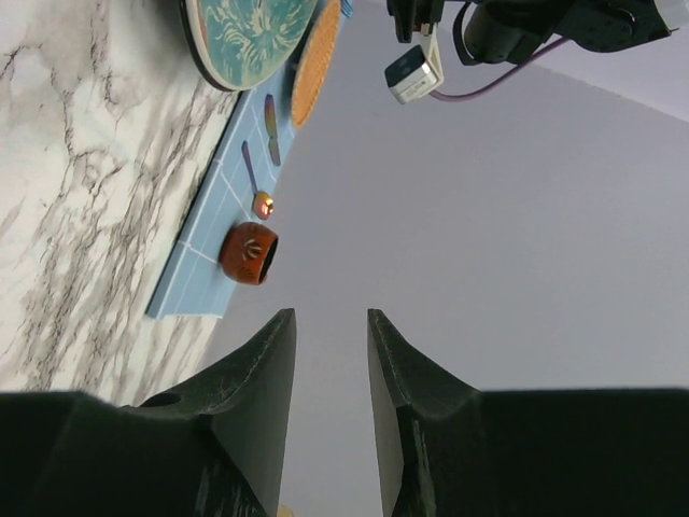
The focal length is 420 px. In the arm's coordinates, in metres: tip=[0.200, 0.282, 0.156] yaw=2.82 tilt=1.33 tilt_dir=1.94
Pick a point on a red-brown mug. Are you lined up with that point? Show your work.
Red-brown mug: pixel (250, 245)
Going straight down, the gripper lands: left of the picture
Gap right in the picture ≈ -0.056 m (measured in the arm's xy plane; from this camera angle, the point appears right of the landing spot)
Gap up in the picture ≈ -0.383 m
Picture right, in the arm's axes = (cos(yaw), sin(yaw)) = (cos(2.82), sin(2.82)) = (-0.949, 0.316)
Picture up, in the arm's axes = (-sin(yaw), cos(yaw)) = (-0.316, -0.949)
Move = gap right × picture right + gap up × picture up = -0.056 × (-0.949, 0.316) + (-0.383) × (-0.316, -0.949) = (0.174, 0.346) m
Target = tip + move = (0.200, 0.282) + (0.174, 0.346) = (0.374, 0.628) m
Distance to move = √(0.174² + 0.346²) = 0.387 m
Lined up (within 0.02 m)? 0.387 ≥ 0.02, so no
